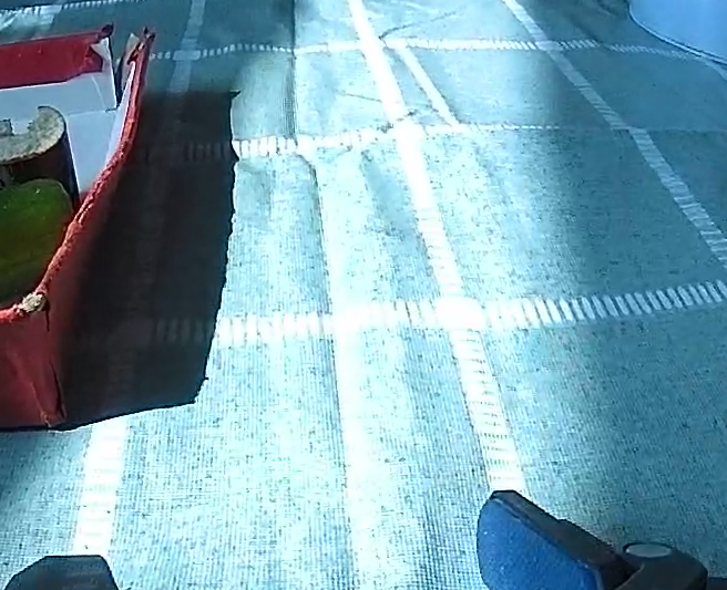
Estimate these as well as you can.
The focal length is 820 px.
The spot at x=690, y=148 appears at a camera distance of 11.9 inches.
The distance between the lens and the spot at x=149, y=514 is 6.6 inches.
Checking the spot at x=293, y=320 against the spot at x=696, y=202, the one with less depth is the spot at x=293, y=320.
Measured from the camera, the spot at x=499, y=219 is 10.3 inches away.
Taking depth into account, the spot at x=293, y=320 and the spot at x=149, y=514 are 2.8 inches apart.
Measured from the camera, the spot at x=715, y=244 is 9.8 inches away.
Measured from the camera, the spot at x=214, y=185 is 11.0 inches away.
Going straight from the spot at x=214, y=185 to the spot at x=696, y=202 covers 6.6 inches.
